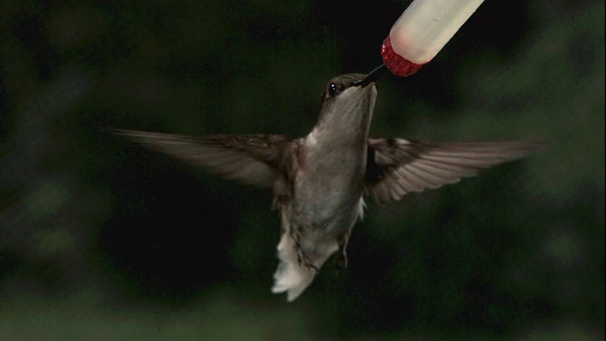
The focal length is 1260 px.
Need the farther of the hummingbird and the red plastic nozzle from the camera.
That would be the hummingbird.
Could you tell me how long the hummingbird is in the real world, in millimeters?
Around 115 mm long.
